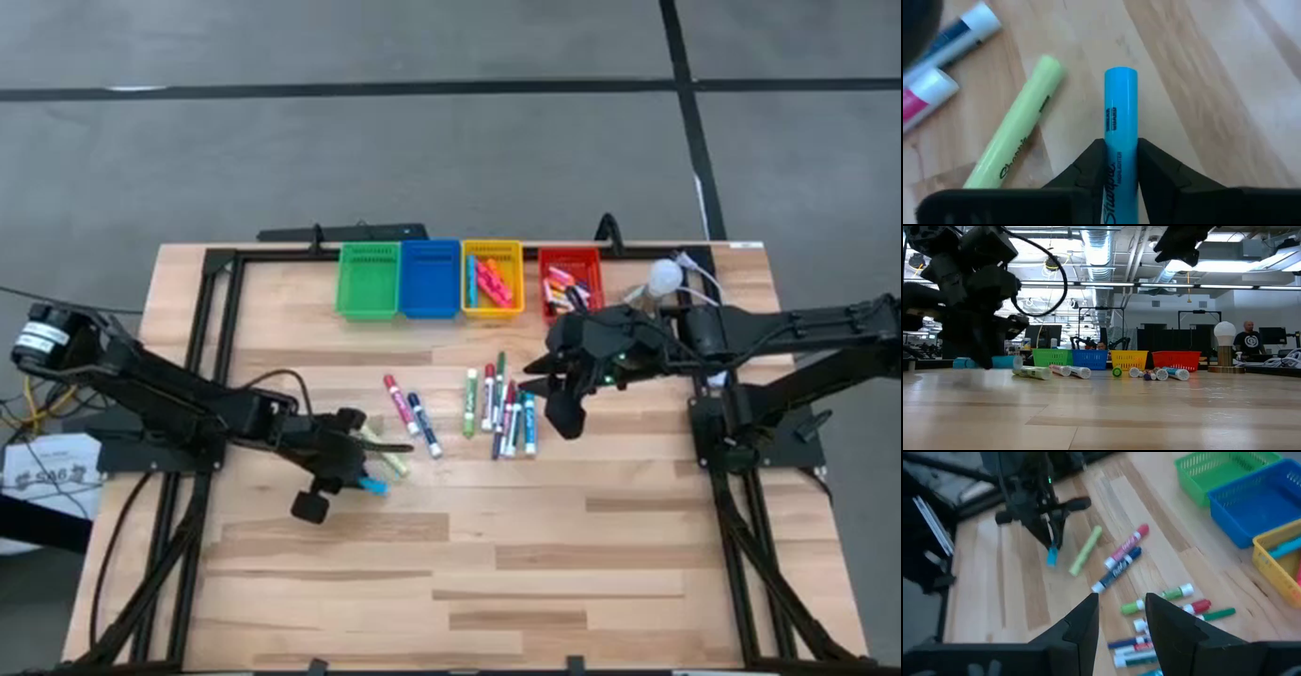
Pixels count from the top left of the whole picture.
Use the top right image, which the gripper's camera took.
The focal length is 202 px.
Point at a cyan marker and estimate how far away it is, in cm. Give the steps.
Pixel: (1119, 130)
Endpoints: (1106, 145), (1136, 145)
Span in the image = 1136 - 1106 = 30 px
Actual span ≈ 1.5 cm
Depth = focal length · actual span / span in the image = 202 · 1.5 / 30 = 10.1 cm
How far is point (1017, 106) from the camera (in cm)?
11.7
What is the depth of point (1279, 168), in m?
0.12
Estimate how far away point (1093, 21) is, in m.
0.15
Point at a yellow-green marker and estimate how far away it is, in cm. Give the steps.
Pixel: (1018, 135)
Endpoints: (1003, 119), (1029, 134)
Span in the image = √((1029 - 1003)² + (134 - 119)²) = 30 px
Actual span ≈ 1.7 cm
Depth = focal length · actual span / span in the image = 202 · 1.7 / 30 = 11.4 cm
